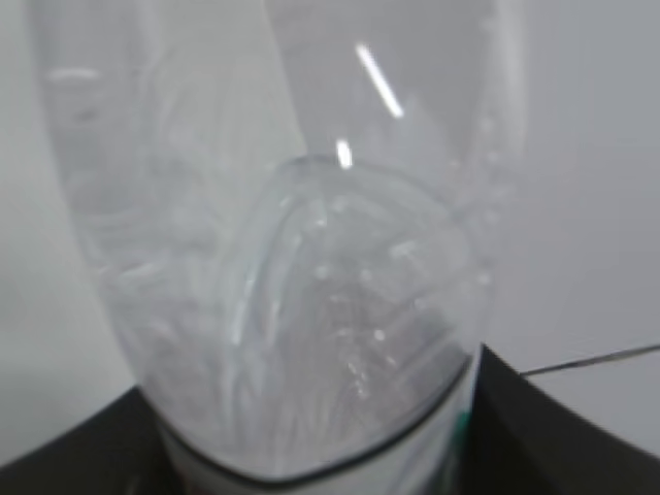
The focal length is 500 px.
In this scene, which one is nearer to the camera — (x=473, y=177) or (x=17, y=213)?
(x=17, y=213)

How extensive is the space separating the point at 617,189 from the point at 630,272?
0.06 m

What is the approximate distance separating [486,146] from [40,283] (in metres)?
0.27

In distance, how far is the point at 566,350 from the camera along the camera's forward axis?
337 mm

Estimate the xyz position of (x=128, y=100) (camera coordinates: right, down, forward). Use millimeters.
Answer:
(-113, -71, 283)

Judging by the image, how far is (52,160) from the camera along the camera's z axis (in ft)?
0.81

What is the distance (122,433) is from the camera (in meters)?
0.08

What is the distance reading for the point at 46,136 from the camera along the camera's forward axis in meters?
0.25

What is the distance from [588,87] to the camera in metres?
0.34

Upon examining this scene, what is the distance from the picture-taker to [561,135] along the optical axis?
34.7cm

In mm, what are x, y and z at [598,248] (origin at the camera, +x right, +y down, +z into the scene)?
(175, 13, 335)

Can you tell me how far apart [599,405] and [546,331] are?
5.6cm

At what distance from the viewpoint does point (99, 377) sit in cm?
23.3

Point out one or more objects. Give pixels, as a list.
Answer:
- bottle [300,290]

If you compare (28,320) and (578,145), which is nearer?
(28,320)

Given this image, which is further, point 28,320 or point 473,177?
point 473,177

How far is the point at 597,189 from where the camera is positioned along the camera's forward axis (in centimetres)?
33.8

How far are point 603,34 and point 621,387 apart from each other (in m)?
0.23
